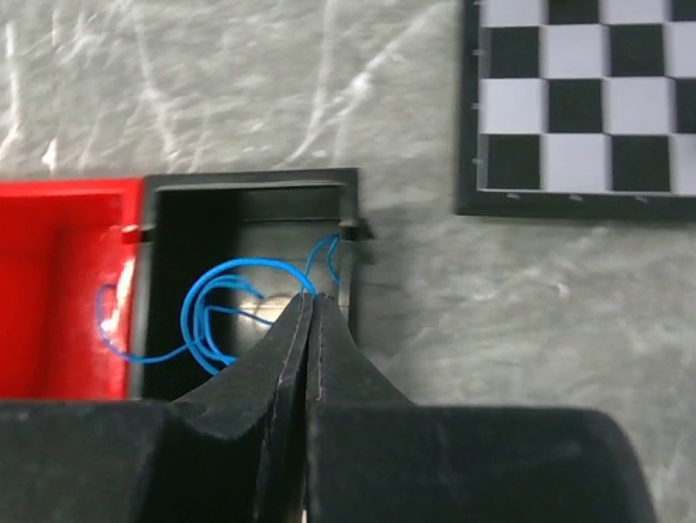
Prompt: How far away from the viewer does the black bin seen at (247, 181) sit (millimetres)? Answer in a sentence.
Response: Seen from the camera, the black bin seen at (247, 181) lies at a depth of 289 millimetres.

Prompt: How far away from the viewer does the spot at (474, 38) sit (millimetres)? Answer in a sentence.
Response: Seen from the camera, the spot at (474, 38) lies at a depth of 344 millimetres.

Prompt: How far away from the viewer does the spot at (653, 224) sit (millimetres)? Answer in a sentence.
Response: Seen from the camera, the spot at (653, 224) lies at a depth of 333 millimetres.

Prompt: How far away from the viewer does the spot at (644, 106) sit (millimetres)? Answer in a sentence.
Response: Seen from the camera, the spot at (644, 106) lies at a depth of 323 millimetres.

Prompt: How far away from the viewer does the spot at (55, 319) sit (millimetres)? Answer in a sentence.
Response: Seen from the camera, the spot at (55, 319) lies at a depth of 376 millimetres.

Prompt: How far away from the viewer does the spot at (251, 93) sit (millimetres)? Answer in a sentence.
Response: Seen from the camera, the spot at (251, 93) lies at a depth of 383 millimetres.

